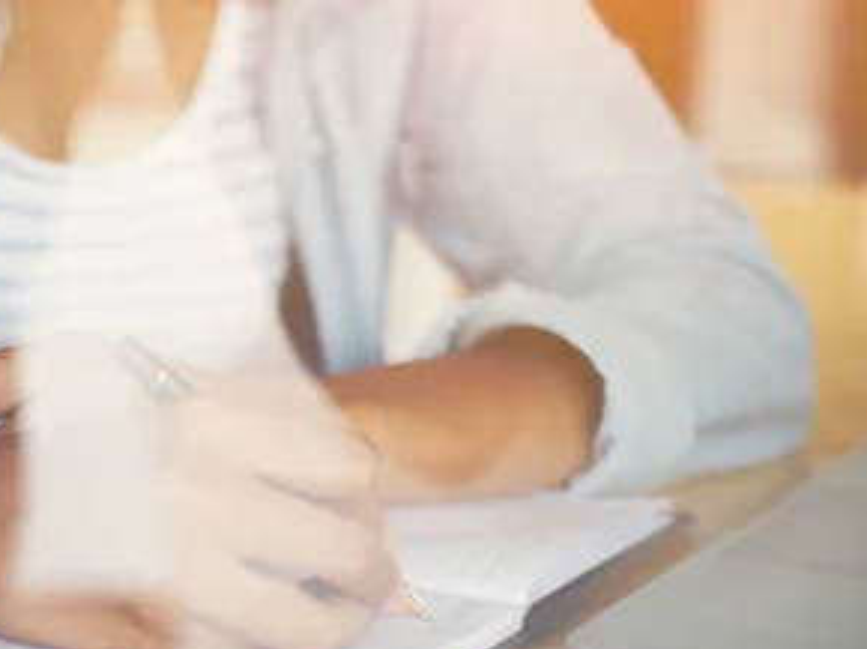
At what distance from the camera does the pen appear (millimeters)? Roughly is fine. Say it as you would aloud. eight hundred seventeen millimetres
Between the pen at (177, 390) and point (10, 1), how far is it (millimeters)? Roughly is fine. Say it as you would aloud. two hundred ninety-seven millimetres
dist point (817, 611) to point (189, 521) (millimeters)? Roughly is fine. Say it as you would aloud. one hundred eighty-seven millimetres
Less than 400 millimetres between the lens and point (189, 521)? no
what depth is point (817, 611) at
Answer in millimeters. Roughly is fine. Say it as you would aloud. seven hundred ninety-eight millimetres
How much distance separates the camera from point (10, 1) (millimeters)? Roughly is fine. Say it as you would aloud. one thousand fifty-six millimetres
